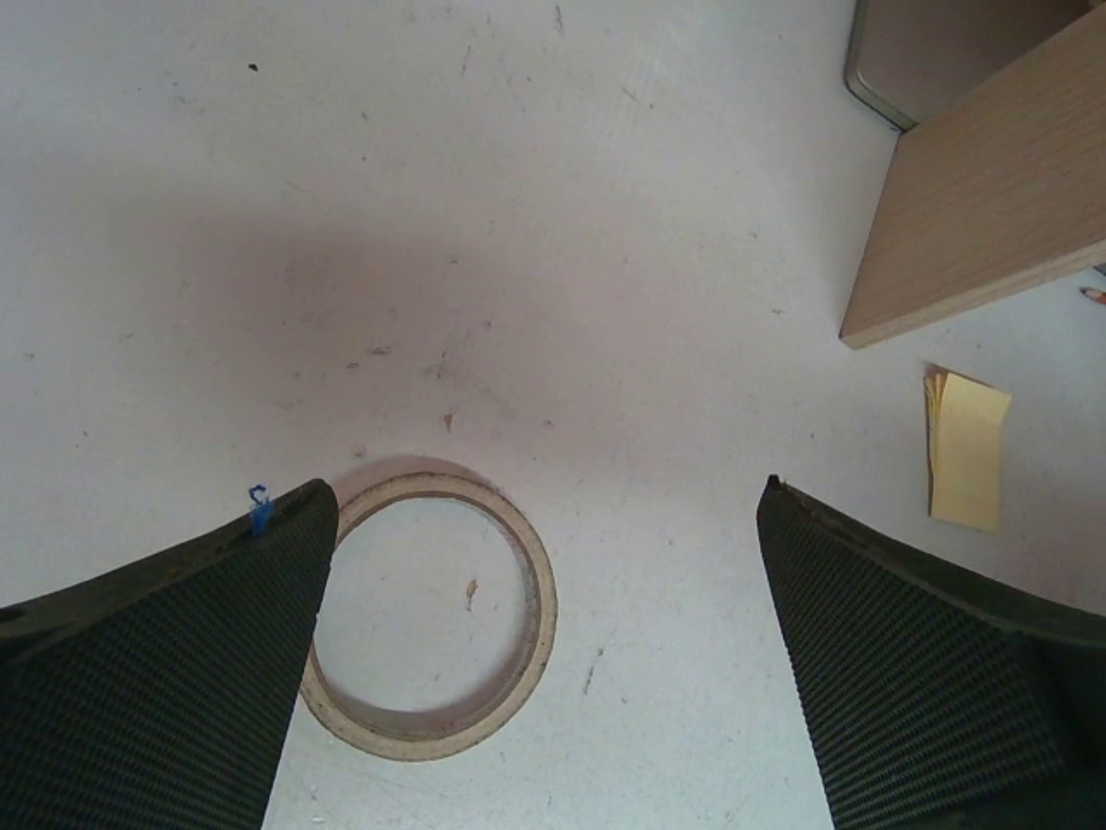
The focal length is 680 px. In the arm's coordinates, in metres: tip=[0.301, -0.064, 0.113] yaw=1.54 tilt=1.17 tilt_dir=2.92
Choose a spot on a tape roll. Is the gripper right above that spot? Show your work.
Tape roll: at (348, 721)
Where the gripper would land: (431, 530)
Offset right in the image ≈ -0.025 m
Offset up in the image ≈ -0.060 m
Image right, in the arm's axes = (cos(yaw), sin(yaw)) = (cos(1.54), sin(1.54)) = (0.031, 1.000)
Image up, in the arm's axes = (-sin(yaw), cos(yaw)) = (-1.000, 0.031)
Move = offset right × image right + offset up × image up = -0.025 × (0.031, 1.000) + (-0.060) × (-1.000, 0.031) = (0.059, -0.027) m
Target = tip + move = (0.301, -0.064) + (0.059, -0.027) = (0.360, -0.091) m
Length of the move = √(0.059² + (-0.027)²) = 0.065 m
Lined up (within 0.02 m)? 0.065 ≥ 0.02, so no
